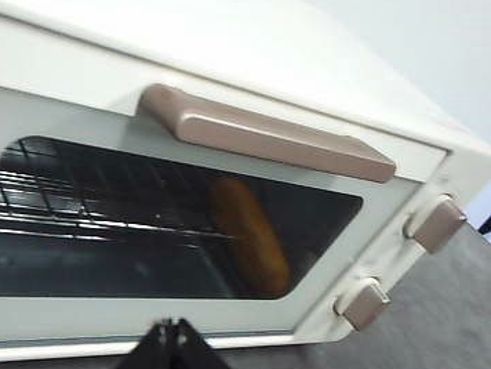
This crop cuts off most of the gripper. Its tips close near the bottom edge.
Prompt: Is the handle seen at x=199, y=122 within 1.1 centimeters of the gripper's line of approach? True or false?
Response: False.

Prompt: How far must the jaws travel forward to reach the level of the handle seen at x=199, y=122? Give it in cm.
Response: 11.8

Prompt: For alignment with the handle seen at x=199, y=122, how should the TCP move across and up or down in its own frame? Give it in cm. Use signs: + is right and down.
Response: 0.9, -2.3

